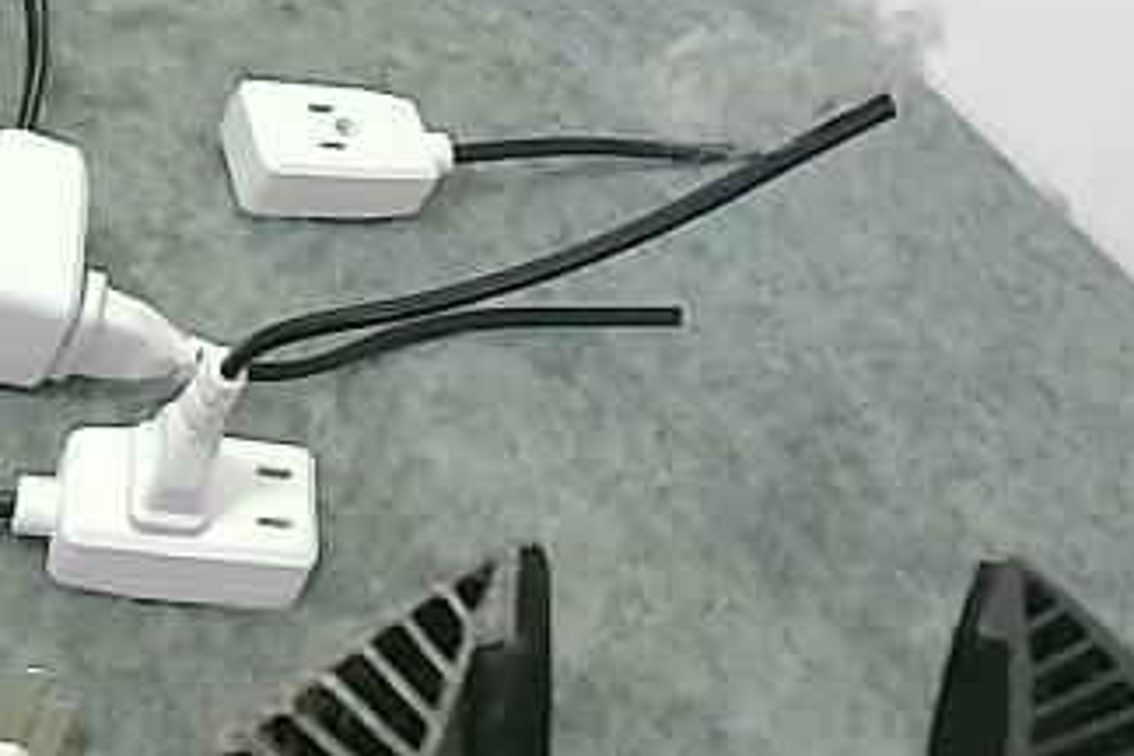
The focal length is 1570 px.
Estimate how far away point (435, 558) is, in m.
0.35
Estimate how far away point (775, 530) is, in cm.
41.3
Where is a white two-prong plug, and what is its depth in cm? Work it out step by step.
Pixel: (166, 509)
Endpoints: (107, 429), (259, 607)
Size in pixels = sqrt((259 - 107)**2 + (607 - 429)**2) = 234 px
Real size ~ 4.6 cm
Depth = focal length * real size / size in pixels = 1570 * 4.6 / 234 = 30.9 cm
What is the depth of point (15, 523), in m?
0.30
